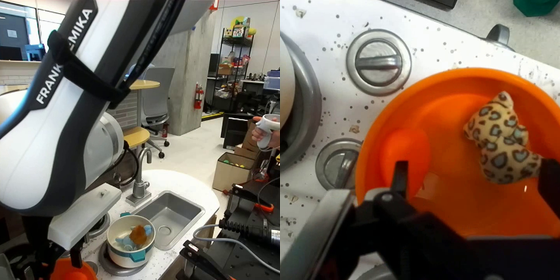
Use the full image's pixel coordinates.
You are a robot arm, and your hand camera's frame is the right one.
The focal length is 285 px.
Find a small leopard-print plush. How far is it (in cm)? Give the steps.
Pixel: (501, 144)
Edge pixels: (482, 107), (521, 180)
Apparent span = sqrt((521 - 482)**2 + (180 - 107)**2) = 83 px
Physical span ~ 6.1 cm
Depth = focal length * physical span / apparent span = 285 * 6.1 / 83 = 20.9 cm
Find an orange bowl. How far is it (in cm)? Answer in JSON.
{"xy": [466, 75], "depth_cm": 19.4}
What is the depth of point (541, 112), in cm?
20.7
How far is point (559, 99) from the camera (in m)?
0.260
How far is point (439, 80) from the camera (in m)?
0.194
